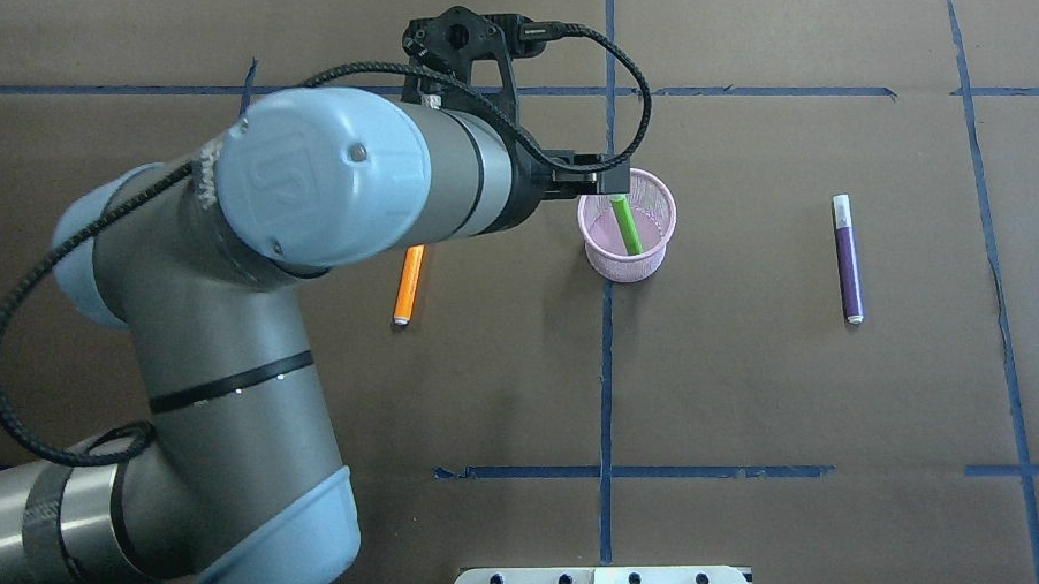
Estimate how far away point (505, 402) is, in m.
0.78
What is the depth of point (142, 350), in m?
0.38
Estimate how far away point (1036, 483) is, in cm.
75.9
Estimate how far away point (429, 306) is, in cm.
81.1
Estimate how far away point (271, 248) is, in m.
0.34
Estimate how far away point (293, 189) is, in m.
0.33
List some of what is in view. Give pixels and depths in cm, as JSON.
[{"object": "purple highlighter pen", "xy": [849, 266], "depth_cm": 81.7}]
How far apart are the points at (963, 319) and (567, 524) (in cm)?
43.7
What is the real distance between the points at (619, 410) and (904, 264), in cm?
32.7
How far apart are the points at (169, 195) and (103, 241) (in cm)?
4.1
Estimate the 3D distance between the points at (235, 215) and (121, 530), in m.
0.16
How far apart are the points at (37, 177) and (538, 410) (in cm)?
59.1
